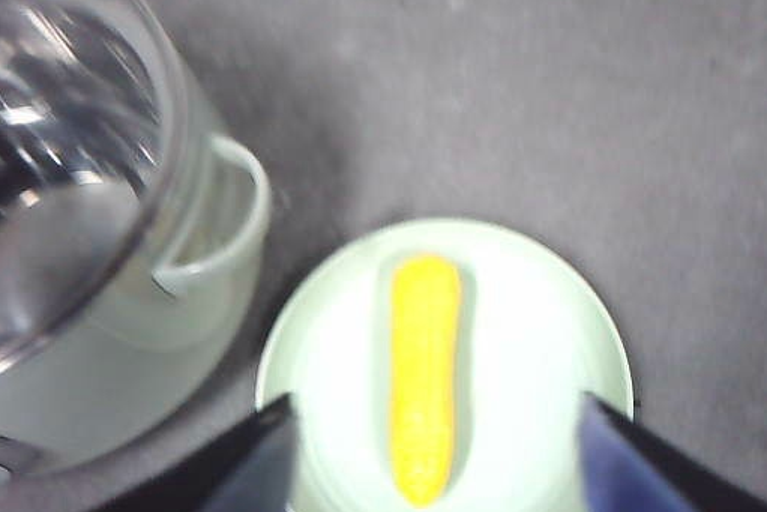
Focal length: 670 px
### If a robot told to pick up whichever of the corn or the lid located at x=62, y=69 is on the right grabbed the wrong one, which did it grab?
The lid.

### If the lid were mistakenly moved to exactly where the corn is, would it shift to the left or right?
Right.

### Suppose a robot drags the plate located at x=539, y=341 a little to the left. Relative to the image, is that away from the centre or toward the centre?
Toward the centre.

